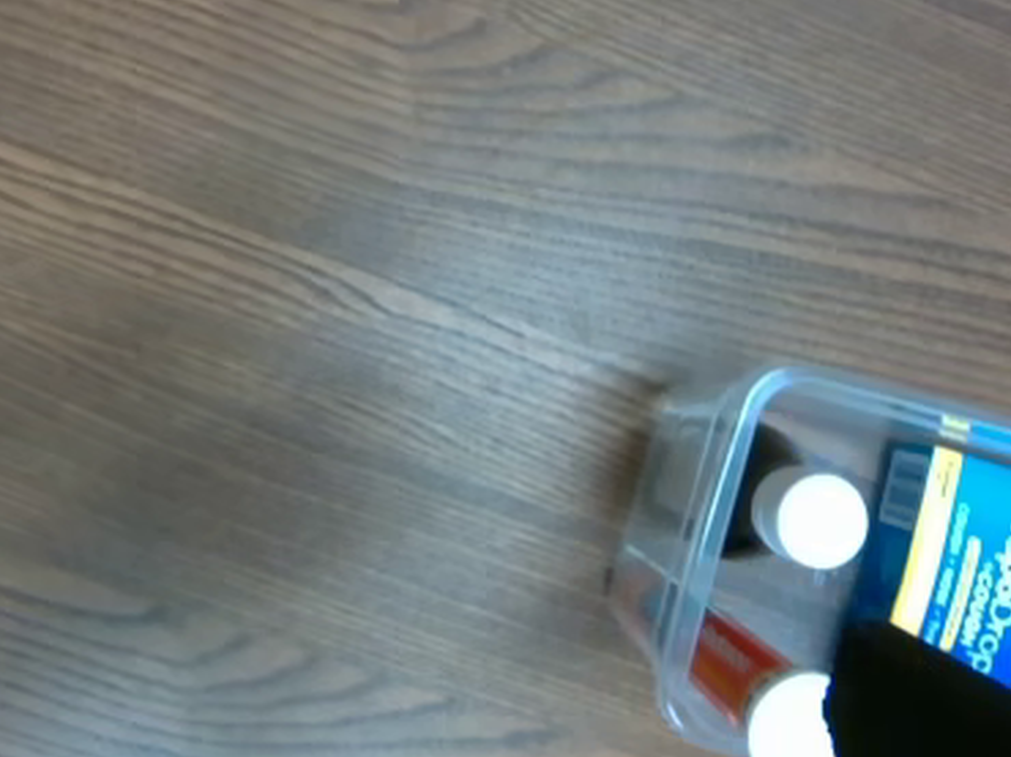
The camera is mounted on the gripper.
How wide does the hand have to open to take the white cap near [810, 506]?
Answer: Around 1.3 in, I'd say.
